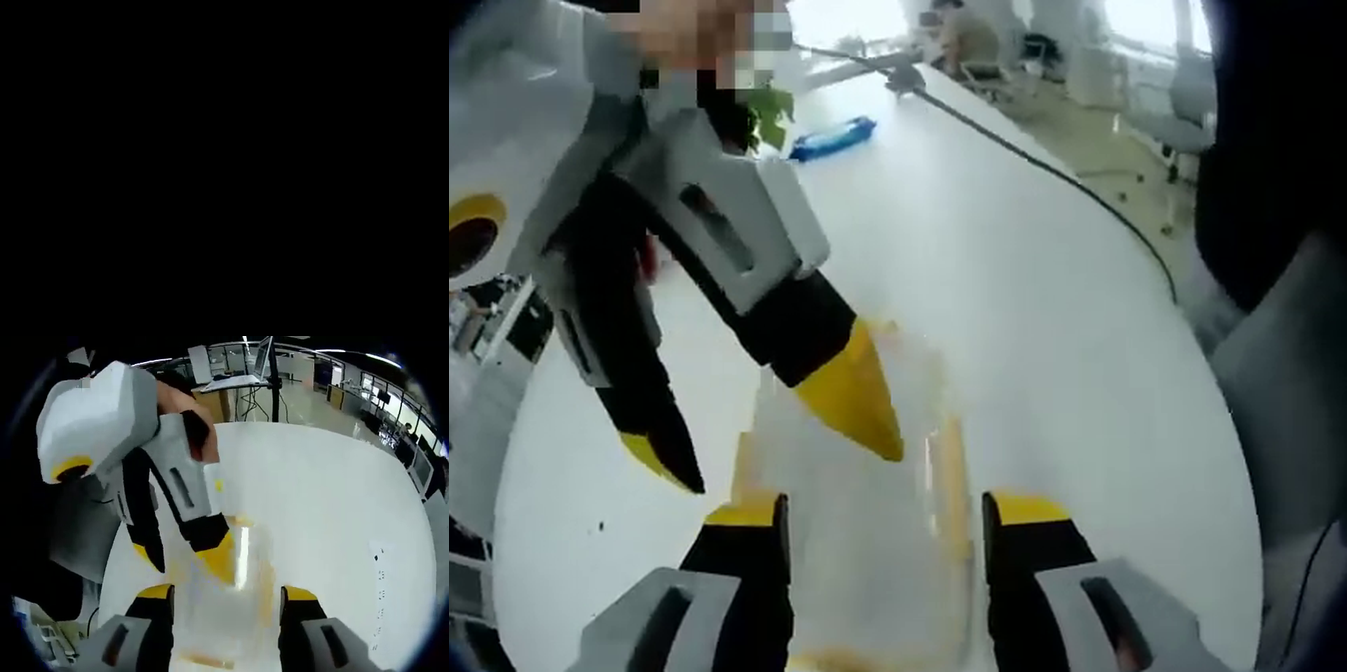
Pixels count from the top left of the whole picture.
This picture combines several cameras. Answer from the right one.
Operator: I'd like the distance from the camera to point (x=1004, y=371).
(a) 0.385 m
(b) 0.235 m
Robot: b
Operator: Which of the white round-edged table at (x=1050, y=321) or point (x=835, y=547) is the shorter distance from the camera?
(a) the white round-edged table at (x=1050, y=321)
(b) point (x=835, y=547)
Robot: b
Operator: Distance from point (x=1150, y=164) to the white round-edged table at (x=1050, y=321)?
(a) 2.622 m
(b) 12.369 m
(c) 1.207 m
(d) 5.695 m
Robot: a
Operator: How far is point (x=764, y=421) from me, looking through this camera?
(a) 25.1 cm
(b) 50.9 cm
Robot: a
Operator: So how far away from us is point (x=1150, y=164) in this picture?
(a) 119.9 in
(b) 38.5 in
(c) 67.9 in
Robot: c
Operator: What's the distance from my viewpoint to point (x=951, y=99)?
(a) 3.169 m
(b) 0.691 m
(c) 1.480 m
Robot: b
